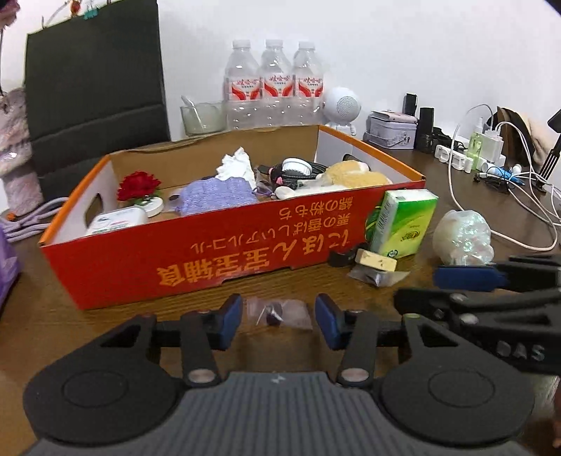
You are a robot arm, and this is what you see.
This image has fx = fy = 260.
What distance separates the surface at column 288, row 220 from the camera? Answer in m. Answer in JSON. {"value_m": 0.181}
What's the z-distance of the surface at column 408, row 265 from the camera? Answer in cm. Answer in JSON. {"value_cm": 21.8}
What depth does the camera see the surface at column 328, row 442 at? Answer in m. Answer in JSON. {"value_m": 0.039}
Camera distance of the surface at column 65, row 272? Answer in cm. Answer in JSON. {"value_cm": 14.2}
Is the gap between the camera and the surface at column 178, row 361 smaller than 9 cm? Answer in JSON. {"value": false}
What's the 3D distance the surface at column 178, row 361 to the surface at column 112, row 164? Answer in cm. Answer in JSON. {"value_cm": 29.0}
